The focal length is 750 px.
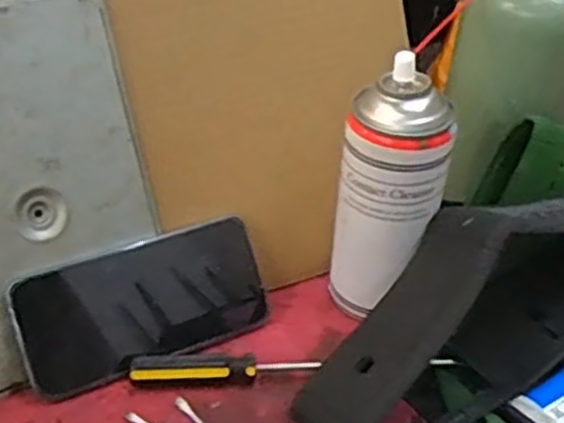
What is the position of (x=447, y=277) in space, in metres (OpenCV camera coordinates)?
(0.095, 0.039, 0.450)

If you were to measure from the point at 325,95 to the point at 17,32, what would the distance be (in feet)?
0.828

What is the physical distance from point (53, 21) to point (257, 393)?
0.270 m

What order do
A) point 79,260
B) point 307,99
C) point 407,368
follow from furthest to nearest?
point 307,99
point 79,260
point 407,368

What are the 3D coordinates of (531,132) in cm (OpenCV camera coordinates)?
(16.3, -5.2, 51.7)

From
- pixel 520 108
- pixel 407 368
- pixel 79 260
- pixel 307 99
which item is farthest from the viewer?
pixel 307 99

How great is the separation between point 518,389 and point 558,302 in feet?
0.271

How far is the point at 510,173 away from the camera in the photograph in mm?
528

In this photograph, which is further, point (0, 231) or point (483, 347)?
point (483, 347)

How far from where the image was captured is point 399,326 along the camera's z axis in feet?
1.479

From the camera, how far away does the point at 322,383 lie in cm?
46.5

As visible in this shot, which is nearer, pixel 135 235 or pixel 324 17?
pixel 135 235

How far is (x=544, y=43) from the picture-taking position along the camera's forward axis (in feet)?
1.742

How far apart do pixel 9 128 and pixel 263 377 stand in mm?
226

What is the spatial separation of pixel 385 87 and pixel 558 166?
145 mm

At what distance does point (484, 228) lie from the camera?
0.450 meters

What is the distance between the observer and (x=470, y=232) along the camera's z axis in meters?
0.454

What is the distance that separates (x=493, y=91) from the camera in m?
0.545

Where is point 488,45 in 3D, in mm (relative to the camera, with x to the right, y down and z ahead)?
(139, -113, 531)

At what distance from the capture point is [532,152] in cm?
52.0

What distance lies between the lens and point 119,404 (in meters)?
0.460

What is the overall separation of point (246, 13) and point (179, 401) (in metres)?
0.286

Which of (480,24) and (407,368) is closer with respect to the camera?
(407,368)
